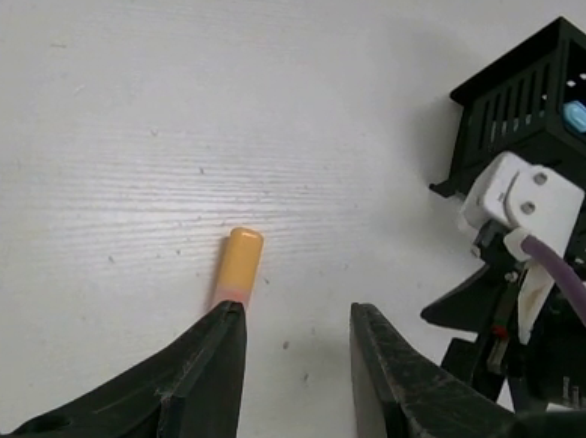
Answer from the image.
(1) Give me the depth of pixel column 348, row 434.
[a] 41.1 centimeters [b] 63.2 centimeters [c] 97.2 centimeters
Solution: a
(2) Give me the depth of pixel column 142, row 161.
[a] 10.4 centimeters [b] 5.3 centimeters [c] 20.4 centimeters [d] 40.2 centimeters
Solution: d
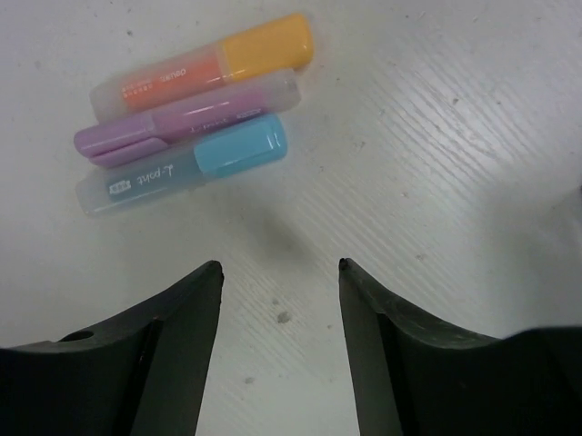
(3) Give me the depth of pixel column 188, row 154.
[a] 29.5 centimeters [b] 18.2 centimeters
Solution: b
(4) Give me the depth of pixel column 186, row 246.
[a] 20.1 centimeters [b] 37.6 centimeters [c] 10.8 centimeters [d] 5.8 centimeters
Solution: a
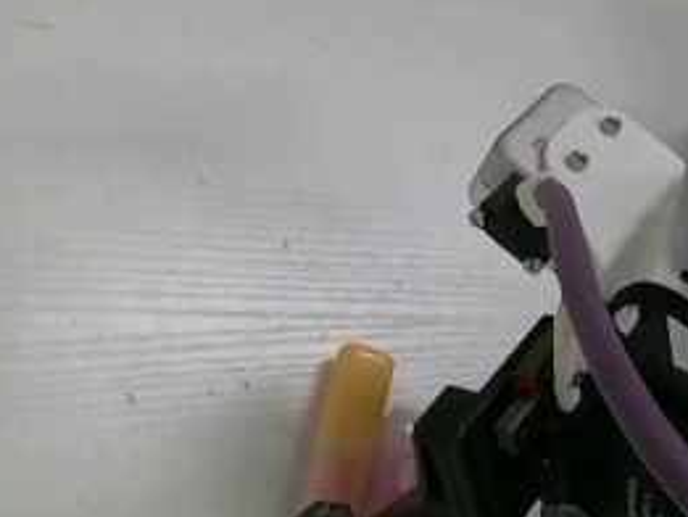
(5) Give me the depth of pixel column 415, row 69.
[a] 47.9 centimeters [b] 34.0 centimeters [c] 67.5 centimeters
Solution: a
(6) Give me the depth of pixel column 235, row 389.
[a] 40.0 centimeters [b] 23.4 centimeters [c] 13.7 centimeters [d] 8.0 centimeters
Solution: a
